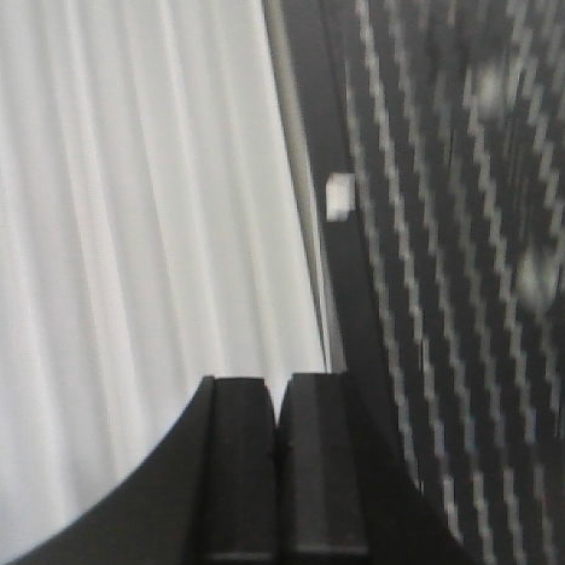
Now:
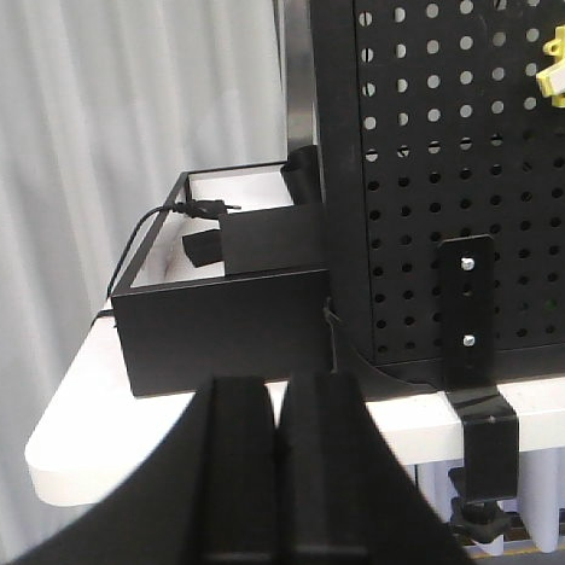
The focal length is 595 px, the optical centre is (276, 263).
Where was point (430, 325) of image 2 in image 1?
out of view
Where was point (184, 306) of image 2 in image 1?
out of view
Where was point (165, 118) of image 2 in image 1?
hidden
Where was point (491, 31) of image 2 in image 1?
[541, 519]
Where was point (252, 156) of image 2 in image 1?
hidden
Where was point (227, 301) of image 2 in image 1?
out of view
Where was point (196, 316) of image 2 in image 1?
out of view
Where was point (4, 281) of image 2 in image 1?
hidden
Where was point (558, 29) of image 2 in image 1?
out of view
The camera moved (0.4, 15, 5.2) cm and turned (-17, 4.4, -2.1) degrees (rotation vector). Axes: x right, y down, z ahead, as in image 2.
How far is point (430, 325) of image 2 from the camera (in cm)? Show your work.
In image 1: out of view, so can't triangulate
Depth ≈ 33.9 cm
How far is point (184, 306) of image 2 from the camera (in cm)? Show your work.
In image 1: out of view, so can't triangulate
Depth ≈ 36.4 cm
